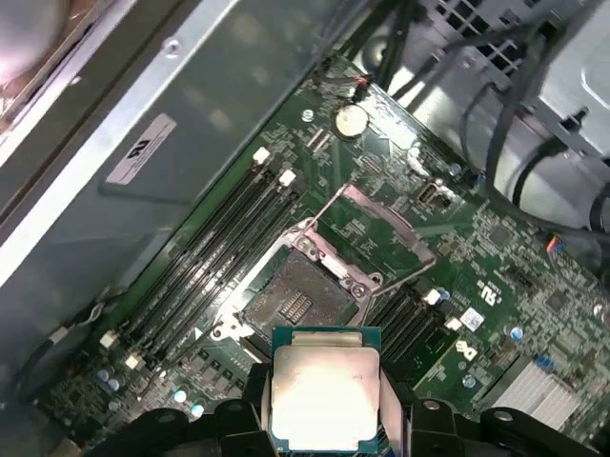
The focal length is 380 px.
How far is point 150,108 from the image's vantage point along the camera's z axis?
9.7 centimetres

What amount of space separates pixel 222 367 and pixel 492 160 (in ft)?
0.686

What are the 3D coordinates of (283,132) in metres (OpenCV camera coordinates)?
(-0.013, -0.066, 0.246)

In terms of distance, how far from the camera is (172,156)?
6.37 inches

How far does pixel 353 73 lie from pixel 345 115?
30 mm

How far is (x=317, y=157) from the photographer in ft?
0.808

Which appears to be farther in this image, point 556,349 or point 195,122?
point 556,349

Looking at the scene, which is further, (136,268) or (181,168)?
(136,268)

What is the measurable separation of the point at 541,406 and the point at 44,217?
293mm

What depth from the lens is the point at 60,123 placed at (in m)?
0.095

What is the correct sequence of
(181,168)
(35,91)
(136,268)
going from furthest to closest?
(35,91), (136,268), (181,168)

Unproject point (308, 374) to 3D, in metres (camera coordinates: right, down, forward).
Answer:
(0.002, 0.057, 0.152)

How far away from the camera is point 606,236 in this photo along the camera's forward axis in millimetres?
230

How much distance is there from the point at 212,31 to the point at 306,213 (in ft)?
0.522

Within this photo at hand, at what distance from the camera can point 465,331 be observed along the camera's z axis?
252mm

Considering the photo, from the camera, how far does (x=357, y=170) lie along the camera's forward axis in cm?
24.7

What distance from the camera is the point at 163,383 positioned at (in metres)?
0.252

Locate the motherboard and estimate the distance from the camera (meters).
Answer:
(477, 287), 0.251 meters
